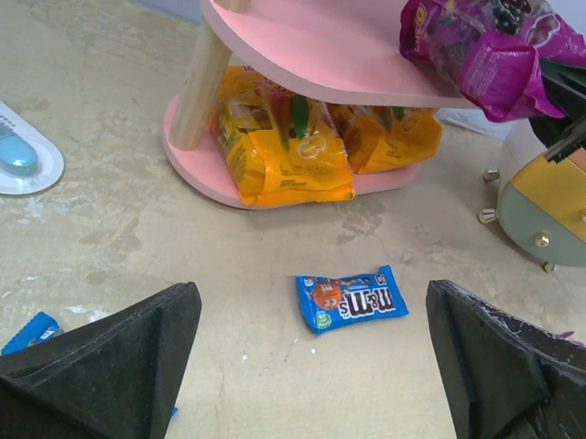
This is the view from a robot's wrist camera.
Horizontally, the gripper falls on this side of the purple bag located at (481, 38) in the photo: left
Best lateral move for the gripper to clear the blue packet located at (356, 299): left.
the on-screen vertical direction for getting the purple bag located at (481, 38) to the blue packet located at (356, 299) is down
